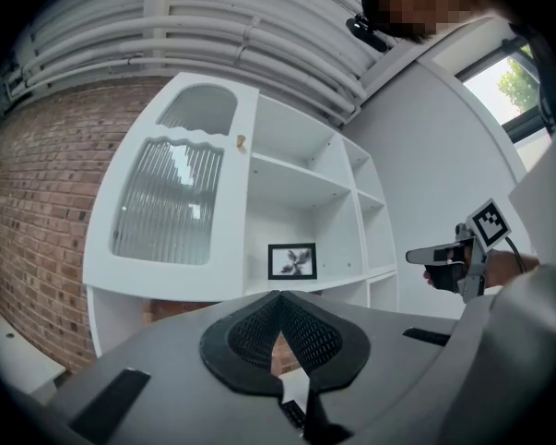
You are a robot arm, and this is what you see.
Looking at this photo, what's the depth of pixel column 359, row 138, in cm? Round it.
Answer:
110
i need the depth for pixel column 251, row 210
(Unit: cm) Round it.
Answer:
53
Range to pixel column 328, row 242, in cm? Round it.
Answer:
57
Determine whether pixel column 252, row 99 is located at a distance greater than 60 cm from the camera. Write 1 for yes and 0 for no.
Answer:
0
